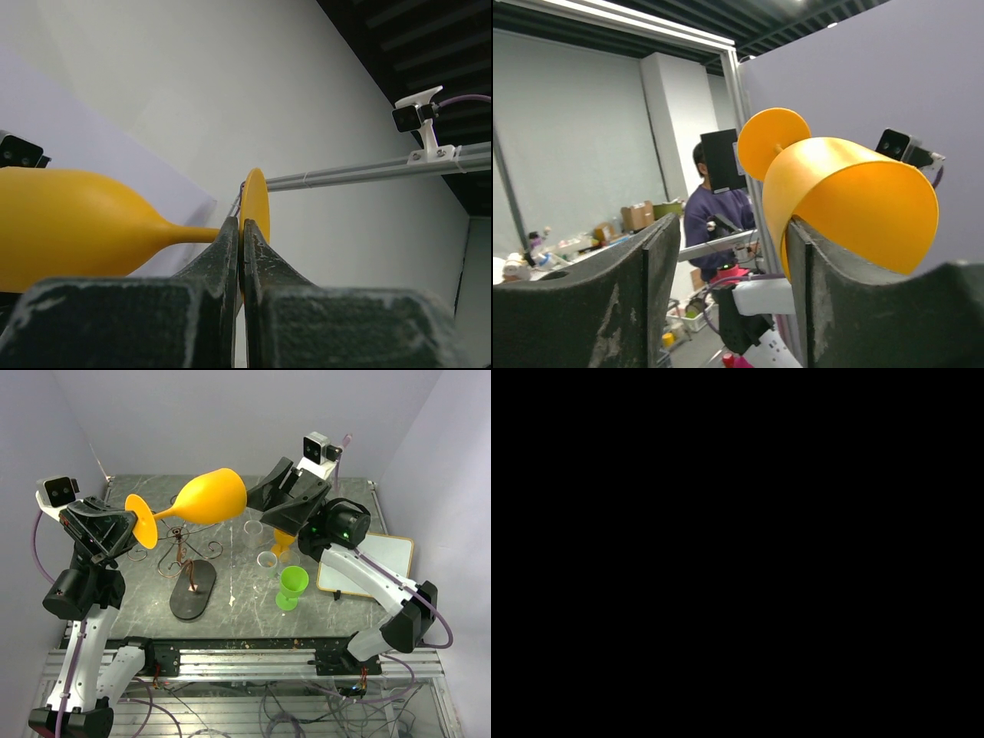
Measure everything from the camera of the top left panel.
**What distance is point 431,24 from the camera at? Reply in plain English.**
Somewhere near 4.7 feet.

**Depth-wise, which is further back, point 361,196 or point 301,213? Reply in plain English.**
Probably point 361,196.

**Compare the depth of point 224,195 and point 407,62; which is closer to the camera? Reply in plain English.**
Point 224,195, I think.

**Could you estimate how far point 370,216 is from the camera? Reply in plain English.**
I'd say 5.2 feet.

